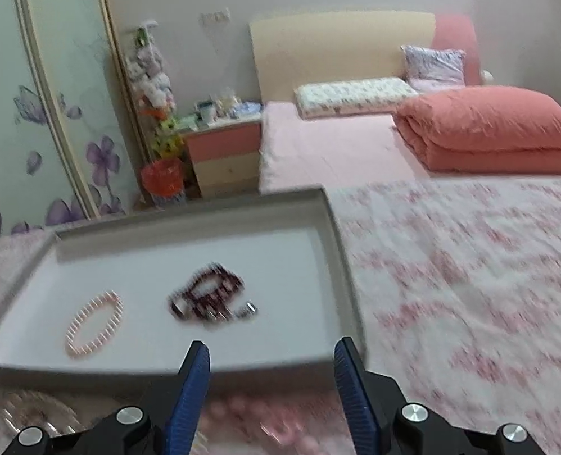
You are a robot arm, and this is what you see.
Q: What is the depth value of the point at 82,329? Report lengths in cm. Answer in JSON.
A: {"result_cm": 25.9}
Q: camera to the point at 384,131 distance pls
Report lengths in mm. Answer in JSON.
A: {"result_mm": 1486}
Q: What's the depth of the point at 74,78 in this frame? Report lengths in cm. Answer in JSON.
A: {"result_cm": 147.5}
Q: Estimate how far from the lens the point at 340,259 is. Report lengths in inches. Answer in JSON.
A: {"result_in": 10.4}
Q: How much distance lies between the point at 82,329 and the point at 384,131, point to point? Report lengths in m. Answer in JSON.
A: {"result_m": 1.481}
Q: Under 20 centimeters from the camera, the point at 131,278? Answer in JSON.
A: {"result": false}
